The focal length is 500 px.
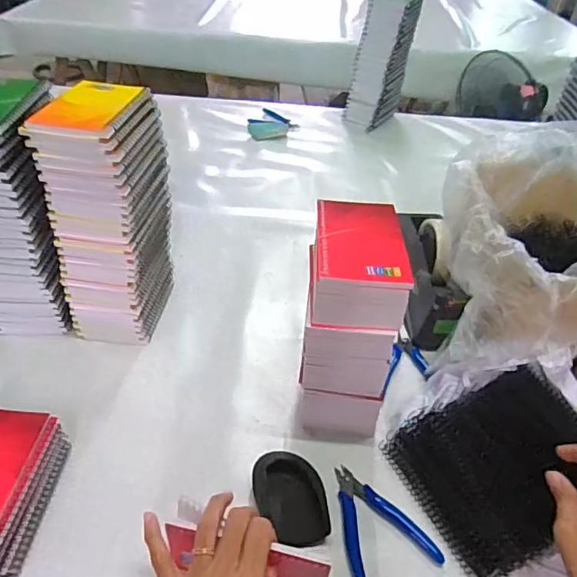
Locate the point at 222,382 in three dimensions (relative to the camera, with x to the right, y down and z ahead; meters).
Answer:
(-0.079, 0.114, 0.608)

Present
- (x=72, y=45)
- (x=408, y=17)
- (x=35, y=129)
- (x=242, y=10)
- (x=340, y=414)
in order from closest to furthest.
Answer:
(x=35, y=129) < (x=340, y=414) < (x=408, y=17) < (x=72, y=45) < (x=242, y=10)

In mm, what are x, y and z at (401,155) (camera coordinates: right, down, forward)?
(241, -284, 1079)

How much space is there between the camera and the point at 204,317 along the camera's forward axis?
2.231ft

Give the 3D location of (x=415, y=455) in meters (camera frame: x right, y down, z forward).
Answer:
(0.131, 0.173, 0.522)

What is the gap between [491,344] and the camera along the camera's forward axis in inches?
21.55

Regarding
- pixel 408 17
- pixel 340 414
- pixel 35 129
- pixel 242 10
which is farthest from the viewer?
pixel 242 10

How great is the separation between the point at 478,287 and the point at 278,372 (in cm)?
25.5

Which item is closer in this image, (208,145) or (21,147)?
(21,147)

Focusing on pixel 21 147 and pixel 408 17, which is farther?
pixel 408 17

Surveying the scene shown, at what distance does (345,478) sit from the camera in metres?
0.51

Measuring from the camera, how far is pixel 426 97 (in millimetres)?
2519

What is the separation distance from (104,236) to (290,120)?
73.1 centimetres

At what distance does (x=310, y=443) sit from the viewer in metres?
0.55

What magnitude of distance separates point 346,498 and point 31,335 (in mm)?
432

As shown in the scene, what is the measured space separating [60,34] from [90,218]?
5.405 feet

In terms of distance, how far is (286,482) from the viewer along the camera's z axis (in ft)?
1.58

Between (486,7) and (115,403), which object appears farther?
(486,7)

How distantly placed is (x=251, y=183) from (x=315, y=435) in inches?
22.64

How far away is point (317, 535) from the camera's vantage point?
46.0 centimetres

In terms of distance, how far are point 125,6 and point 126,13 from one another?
0.03 m

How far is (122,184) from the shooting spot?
506 millimetres

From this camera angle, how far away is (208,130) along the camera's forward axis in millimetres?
1109
